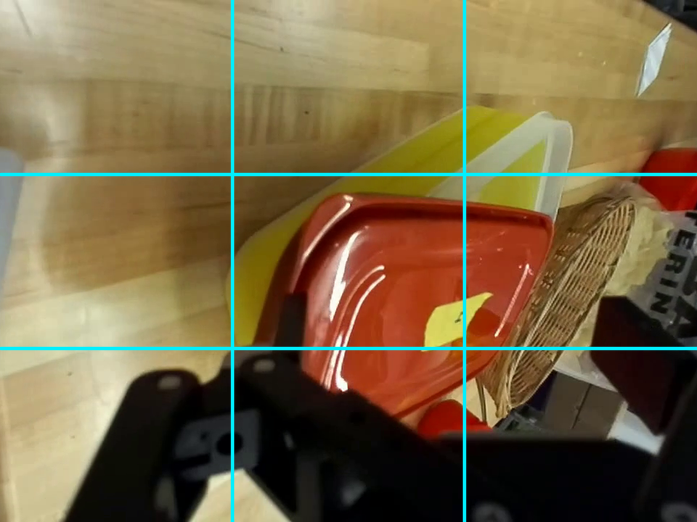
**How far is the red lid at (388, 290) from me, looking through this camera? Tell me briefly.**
It's roughly 20.7 centimetres from the lens.

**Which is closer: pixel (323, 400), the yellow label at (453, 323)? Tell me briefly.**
I'd say pixel (323, 400).

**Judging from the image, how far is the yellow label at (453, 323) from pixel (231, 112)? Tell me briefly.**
Best guess: 14.5 centimetres.

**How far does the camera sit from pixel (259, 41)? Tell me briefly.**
I'd estimate 21.8 centimetres.

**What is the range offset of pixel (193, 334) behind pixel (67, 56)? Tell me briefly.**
Around 8.5 centimetres deeper.

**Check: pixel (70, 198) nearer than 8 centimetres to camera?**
Nope

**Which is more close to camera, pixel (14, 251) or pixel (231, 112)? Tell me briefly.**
The nearer one is pixel (14, 251).

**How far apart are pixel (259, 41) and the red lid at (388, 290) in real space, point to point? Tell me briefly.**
Straight line: 11.4 centimetres.

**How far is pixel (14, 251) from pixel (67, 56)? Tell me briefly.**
Best guess: 6.6 centimetres.

